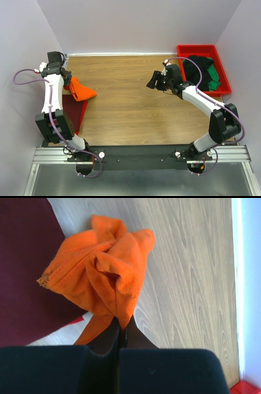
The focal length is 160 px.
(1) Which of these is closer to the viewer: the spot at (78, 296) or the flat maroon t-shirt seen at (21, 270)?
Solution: The spot at (78, 296).
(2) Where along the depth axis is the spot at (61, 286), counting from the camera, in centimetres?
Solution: 13.3 centimeters.
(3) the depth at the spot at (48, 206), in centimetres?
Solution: 21.3 centimeters.
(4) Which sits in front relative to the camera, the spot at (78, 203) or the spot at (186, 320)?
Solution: The spot at (78, 203).
